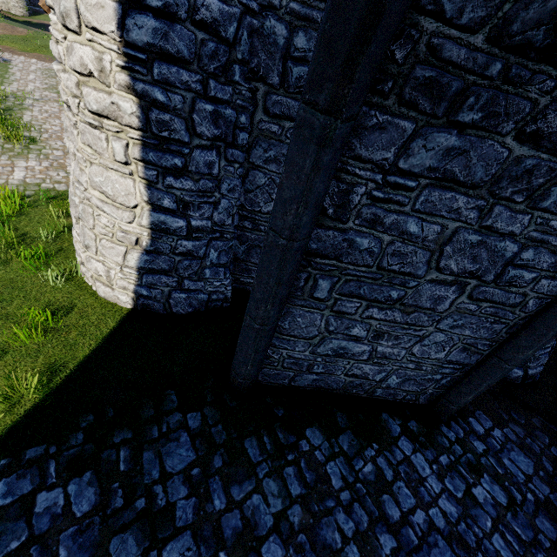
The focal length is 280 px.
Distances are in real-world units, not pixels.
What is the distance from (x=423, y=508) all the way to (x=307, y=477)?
1.84m

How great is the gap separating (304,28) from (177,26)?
1673 mm

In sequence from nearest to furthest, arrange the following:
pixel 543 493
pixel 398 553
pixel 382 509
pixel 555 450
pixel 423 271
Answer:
pixel 423 271
pixel 398 553
pixel 382 509
pixel 543 493
pixel 555 450

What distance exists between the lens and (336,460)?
4.39 m

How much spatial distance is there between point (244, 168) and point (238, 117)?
0.81 meters

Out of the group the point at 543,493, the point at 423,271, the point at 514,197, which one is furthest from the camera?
the point at 543,493

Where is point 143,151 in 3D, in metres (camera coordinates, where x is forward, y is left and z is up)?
(4.14, 2.01, 1.88)

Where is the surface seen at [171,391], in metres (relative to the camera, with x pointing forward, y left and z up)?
(4.52, 1.73, -1.83)

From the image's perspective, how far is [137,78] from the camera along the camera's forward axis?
366 cm

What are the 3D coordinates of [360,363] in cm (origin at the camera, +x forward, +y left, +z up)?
(466, -138, -142)

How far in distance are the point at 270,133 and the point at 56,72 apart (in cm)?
316

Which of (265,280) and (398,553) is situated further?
(398,553)

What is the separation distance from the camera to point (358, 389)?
5180 millimetres

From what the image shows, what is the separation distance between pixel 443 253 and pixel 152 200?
430 centimetres

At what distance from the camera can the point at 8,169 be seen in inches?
326

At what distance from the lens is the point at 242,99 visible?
429 cm

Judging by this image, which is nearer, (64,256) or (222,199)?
(222,199)

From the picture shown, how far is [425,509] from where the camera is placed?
420 centimetres

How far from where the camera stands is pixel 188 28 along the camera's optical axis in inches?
139

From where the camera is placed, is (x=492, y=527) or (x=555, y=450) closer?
(x=492, y=527)

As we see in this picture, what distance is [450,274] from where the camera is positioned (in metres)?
3.50

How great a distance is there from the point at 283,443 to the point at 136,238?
4.22 metres

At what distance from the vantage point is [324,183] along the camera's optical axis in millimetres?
2592
